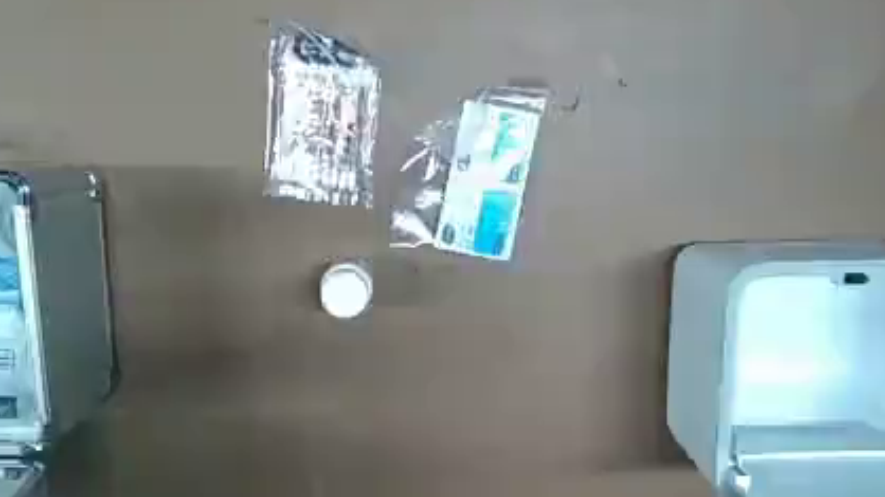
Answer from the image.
Can you tell how far the small white medicine bottle at [348, 290] is from the camera?
A. 16 cm
B. 28 cm
C. 51 cm
D. 9 cm
=> C. 51 cm
Measured side to side, is the small white medicine bottle at [348, 290] larger than 6.5 cm?
A. Yes
B. No
=> B. No
Jaw opening for the blue-and-white packet at [481, 178]?
A. 8 cm
B. 12 cm
=> A. 8 cm
The blue-and-white packet at [481, 178] is how far from the white waste bin at [831, 394]?
A. 49 cm
B. 84 cm
C. 29 cm
D. 145 cm
=> C. 29 cm
